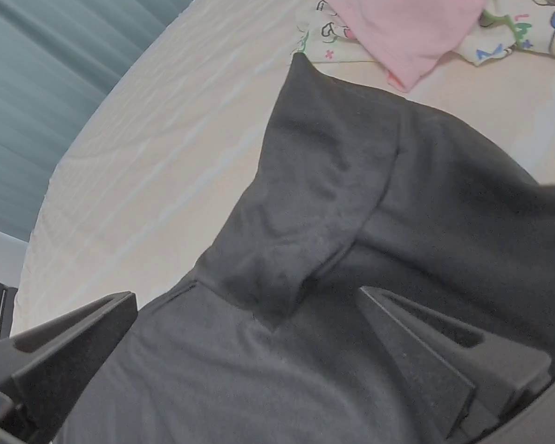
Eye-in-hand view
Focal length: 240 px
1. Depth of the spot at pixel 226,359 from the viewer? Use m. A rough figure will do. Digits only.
0.14
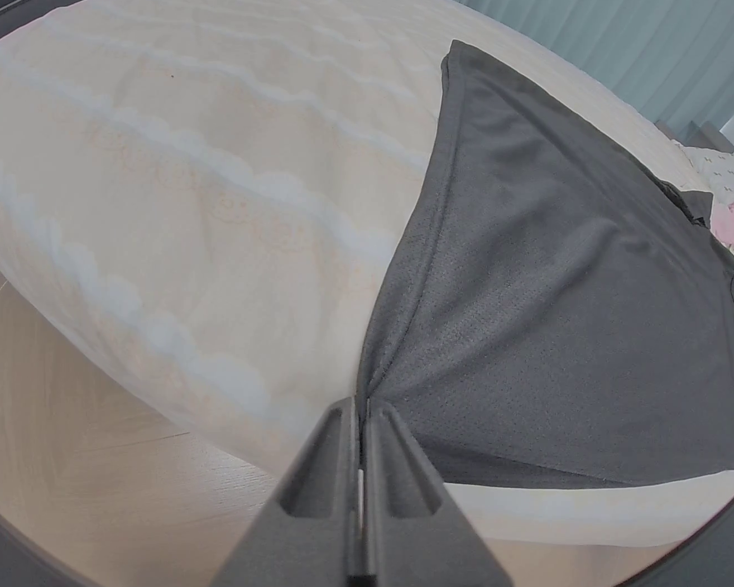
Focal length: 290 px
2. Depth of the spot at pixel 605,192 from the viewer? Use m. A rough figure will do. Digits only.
0.21
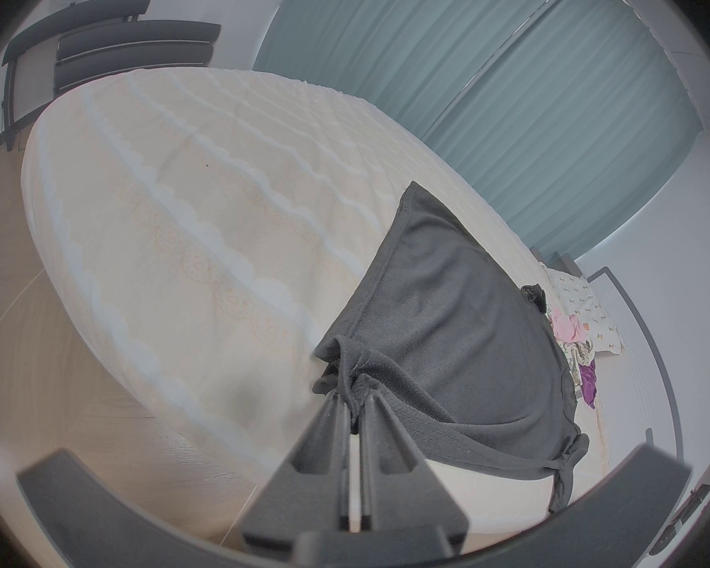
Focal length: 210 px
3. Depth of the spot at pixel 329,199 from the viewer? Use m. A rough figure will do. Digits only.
0.21
